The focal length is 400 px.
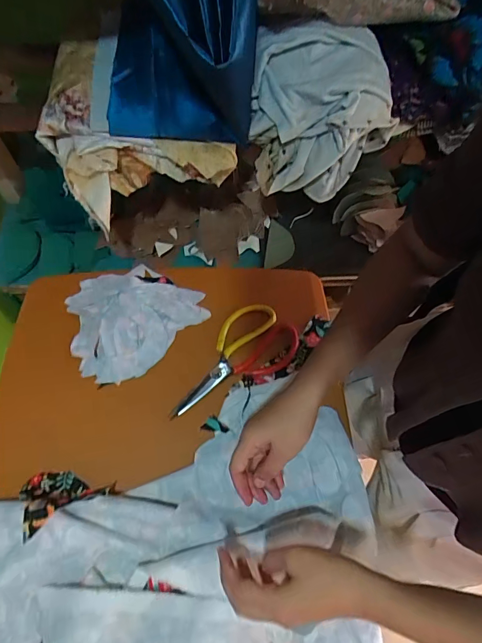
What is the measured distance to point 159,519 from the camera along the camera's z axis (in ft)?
1.51

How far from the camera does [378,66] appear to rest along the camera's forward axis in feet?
1.62

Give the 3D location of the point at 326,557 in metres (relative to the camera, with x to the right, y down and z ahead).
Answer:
(0.071, 0.197, 0.336)

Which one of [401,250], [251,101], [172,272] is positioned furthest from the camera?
[172,272]

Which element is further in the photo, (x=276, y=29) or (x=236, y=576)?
(x=276, y=29)

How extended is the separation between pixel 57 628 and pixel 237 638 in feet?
0.62

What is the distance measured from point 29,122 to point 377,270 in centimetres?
54.1

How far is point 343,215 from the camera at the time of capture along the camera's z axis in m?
0.77

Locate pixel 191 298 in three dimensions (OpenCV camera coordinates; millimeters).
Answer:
(-76, -35, 621)

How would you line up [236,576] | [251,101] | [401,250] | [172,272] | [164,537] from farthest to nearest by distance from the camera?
1. [172,272]
2. [251,101]
3. [164,537]
4. [401,250]
5. [236,576]

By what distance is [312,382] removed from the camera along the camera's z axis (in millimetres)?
404

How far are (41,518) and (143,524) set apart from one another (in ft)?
0.37

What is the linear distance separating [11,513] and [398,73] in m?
0.73

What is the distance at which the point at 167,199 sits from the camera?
2.623ft

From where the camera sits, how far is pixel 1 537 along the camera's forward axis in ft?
1.51

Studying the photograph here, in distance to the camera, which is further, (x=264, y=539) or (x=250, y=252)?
(x=250, y=252)

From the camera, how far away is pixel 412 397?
35.3cm

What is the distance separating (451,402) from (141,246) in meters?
0.61

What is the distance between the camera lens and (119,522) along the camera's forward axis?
46.2 centimetres

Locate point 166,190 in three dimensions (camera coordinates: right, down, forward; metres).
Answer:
(-0.148, -0.260, 0.799)

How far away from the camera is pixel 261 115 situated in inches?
20.26

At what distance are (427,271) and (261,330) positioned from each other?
25.1 centimetres

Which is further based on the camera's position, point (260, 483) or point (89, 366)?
point (89, 366)
